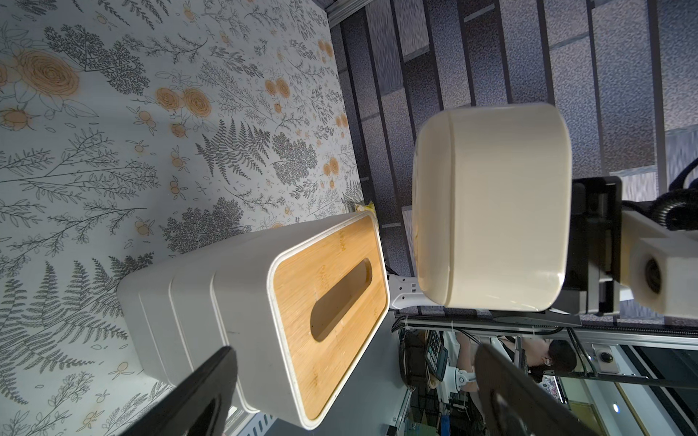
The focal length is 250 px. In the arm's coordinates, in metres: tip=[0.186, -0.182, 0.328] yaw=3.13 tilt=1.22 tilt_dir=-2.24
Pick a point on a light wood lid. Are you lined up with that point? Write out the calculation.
Light wood lid: pixel (331, 264)
Spot straight below the gripper: (84, 334)
Error right in the picture ≈ 0.082 m
Error up in the picture ≈ 0.054 m
Picture right, in the arm's axes = (cos(yaw), sin(yaw)) = (cos(3.13), sin(3.13)) = (-1.000, 0.012)
Picture up, in the arm's axes = (-sin(yaw), cos(yaw)) = (-0.012, -1.000)
Move = error right × picture right + error up × picture up = 0.082 × (-1.000, 0.012) + 0.054 × (-0.012, -1.000) = (-0.083, -0.053) m
New position = tip + move = (0.186, -0.182) + (-0.083, -0.053) = (0.103, -0.235) m
Length of the move = √((-0.083)² + (-0.053)²) = 0.098 m
Lined up (within 0.02 m)? 0.098 ≥ 0.02, so no
